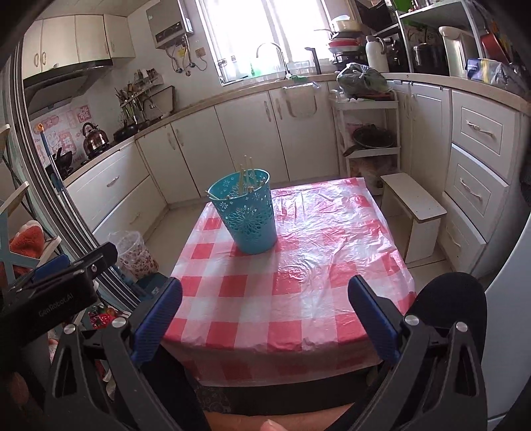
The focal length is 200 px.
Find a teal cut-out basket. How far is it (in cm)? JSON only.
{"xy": [248, 216], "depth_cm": 39.3}
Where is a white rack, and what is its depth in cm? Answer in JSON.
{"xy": [340, 106], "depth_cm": 87.2}
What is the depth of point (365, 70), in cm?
73.1
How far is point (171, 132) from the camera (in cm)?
129.0
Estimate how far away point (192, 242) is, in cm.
54.5
